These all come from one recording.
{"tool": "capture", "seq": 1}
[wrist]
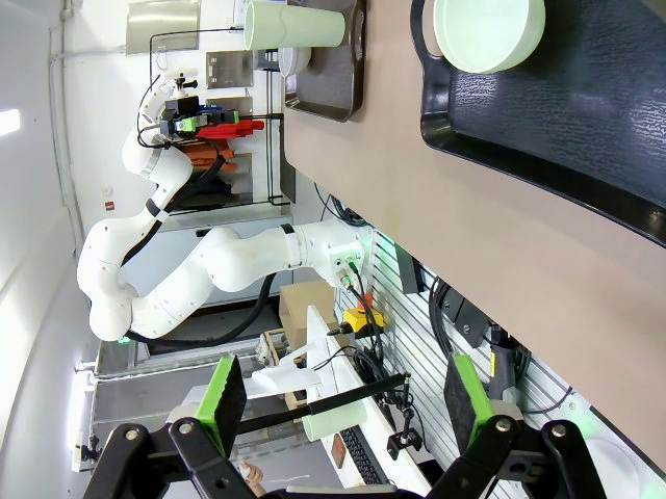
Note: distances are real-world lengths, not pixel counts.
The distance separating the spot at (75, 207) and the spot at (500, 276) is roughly 194.4 in.
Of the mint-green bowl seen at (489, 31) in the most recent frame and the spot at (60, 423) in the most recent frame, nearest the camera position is the mint-green bowl seen at (489, 31) in the most recent frame.
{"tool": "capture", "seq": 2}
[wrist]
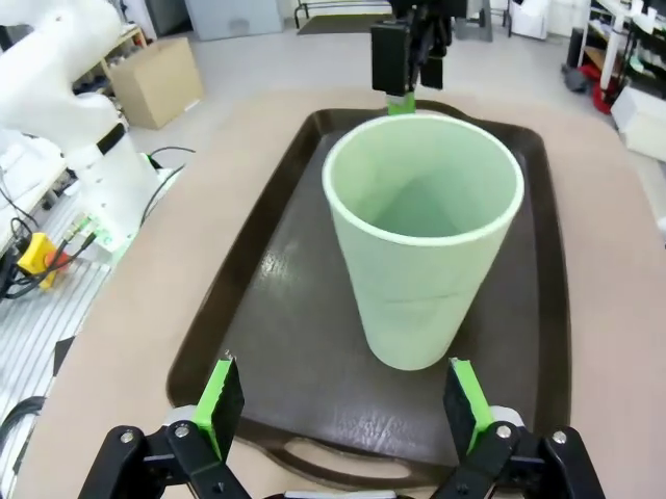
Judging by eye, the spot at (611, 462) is 7.6 in from the camera.
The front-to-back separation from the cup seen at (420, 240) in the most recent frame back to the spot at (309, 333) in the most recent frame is 6.3 in.
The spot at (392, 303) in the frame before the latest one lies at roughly 34.1 in from the camera.
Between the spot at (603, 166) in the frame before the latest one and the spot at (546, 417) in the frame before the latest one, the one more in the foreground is the spot at (603, 166) in the frame before the latest one.
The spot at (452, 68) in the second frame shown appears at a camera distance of 91.8 in.
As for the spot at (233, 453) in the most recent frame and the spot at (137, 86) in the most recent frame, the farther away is the spot at (137, 86) in the most recent frame.
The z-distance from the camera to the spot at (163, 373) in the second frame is 11.4 in.
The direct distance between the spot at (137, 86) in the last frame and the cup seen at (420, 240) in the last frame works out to 102.4 in.
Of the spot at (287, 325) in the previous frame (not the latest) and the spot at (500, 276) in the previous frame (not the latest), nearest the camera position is the spot at (500, 276) in the previous frame (not the latest).
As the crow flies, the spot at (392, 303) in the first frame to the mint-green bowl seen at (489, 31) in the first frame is 27.1 in.
